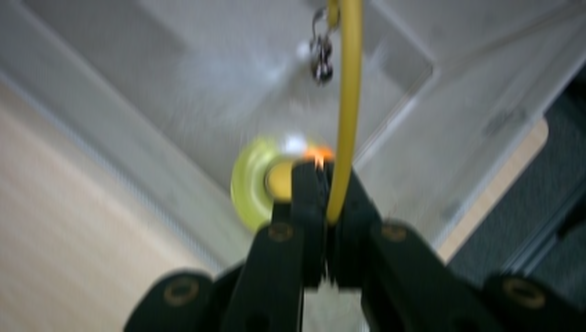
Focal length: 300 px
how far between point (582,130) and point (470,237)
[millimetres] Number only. 542
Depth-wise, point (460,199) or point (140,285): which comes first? point (460,199)
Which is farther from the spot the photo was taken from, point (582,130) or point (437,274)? point (582,130)
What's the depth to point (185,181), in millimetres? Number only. 249
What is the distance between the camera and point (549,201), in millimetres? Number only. 1030
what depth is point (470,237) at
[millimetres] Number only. 1014
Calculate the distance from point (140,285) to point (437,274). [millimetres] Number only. 338
